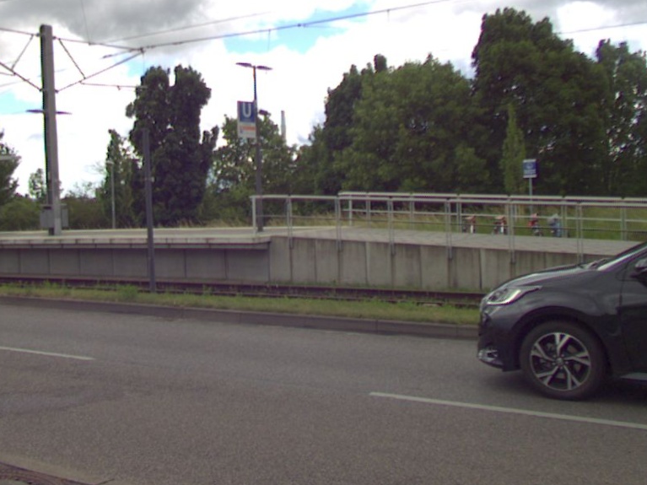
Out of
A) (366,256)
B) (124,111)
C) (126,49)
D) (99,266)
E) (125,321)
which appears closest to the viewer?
(125,321)

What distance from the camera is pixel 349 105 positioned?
46.7 meters

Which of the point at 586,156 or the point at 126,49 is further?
the point at 586,156

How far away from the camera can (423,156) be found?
40445mm

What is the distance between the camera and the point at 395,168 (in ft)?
132

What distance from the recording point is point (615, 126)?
145 ft

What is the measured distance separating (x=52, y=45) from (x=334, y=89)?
2370cm

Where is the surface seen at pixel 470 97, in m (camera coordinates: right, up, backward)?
(6.74, 6.68, -41.33)

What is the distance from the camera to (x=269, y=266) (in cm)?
1937

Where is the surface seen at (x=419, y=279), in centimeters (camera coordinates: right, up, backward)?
(187, -71, -1777)

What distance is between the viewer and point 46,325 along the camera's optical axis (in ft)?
37.0

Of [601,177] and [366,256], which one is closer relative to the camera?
[366,256]

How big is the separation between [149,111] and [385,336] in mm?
43406

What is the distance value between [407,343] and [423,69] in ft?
105

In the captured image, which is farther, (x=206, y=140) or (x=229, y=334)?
(x=206, y=140)

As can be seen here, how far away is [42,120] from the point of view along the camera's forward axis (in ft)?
81.6

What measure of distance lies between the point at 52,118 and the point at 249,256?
9.35 m

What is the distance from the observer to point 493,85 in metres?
41.0

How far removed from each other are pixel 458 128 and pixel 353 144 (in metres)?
5.00

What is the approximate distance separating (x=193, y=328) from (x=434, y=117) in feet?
101

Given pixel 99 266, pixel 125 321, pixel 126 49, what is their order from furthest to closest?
pixel 126 49
pixel 99 266
pixel 125 321

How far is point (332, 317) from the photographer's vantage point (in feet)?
36.2

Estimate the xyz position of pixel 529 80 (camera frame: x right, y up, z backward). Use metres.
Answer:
(9.01, 7.12, -39.86)
